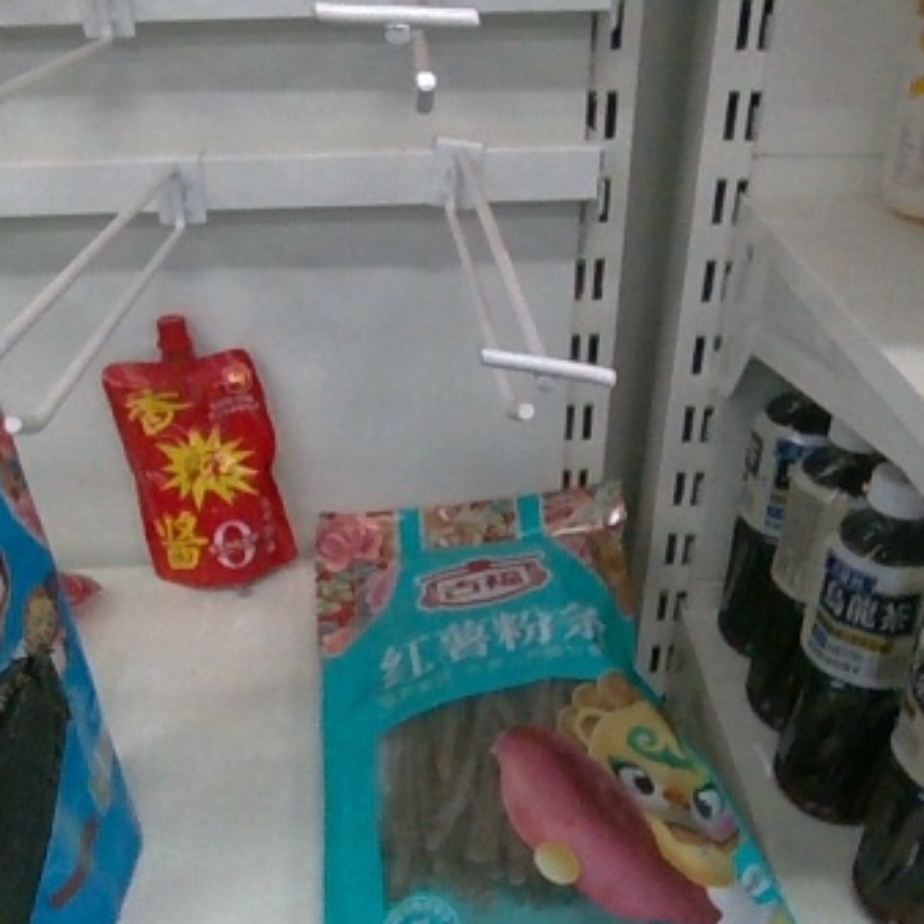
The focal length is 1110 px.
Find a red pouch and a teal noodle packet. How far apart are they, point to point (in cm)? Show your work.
Red pouch: at (199, 457), depth ≈ 69.3 cm
Teal noodle packet: at (554, 785), depth ≈ 50.9 cm
Offset in the image plane ≈ 24.8 cm
Depth offset = 69.3 - 50.9 = 18.4 cm
Straight-line distance = sqrt(offset in the image plane^2 + depth offset^2) = sqrt(24.8^2 + 18.4^2) = 30.9 cm
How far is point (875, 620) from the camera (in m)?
0.550
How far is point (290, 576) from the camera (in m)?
0.738
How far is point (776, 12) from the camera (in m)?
0.596
